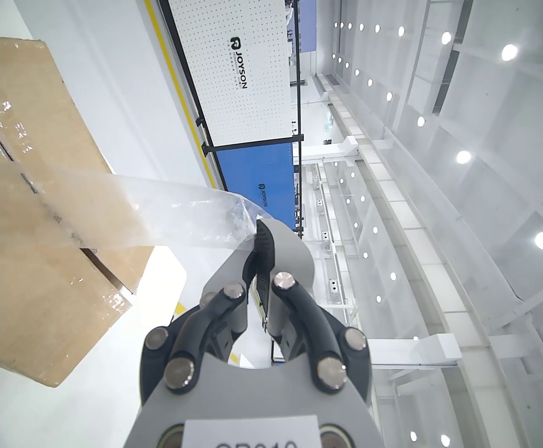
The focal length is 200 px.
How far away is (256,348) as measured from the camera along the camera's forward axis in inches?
175.04

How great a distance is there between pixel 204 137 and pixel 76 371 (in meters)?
2.435

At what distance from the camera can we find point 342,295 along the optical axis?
6.328 m

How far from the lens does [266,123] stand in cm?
218.3

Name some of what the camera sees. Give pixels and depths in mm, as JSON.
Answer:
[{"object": "box", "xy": [42, 263], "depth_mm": 193}]

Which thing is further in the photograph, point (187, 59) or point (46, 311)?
point (187, 59)

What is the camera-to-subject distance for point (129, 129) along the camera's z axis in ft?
4.231

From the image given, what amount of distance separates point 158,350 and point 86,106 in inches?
57.51

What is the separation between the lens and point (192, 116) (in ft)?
6.946

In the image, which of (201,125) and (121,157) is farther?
(201,125)

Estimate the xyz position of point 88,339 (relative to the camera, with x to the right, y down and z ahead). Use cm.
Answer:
(-20.5, 12.5, 24.0)

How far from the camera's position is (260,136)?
2304 millimetres

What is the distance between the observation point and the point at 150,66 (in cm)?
148.5

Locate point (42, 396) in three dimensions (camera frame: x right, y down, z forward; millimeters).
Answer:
(-370, 274, 318)

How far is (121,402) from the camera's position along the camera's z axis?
1.576 ft

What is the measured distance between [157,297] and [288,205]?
8.481 ft

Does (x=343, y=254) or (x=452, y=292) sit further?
(x=343, y=254)

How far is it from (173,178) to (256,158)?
1115 mm
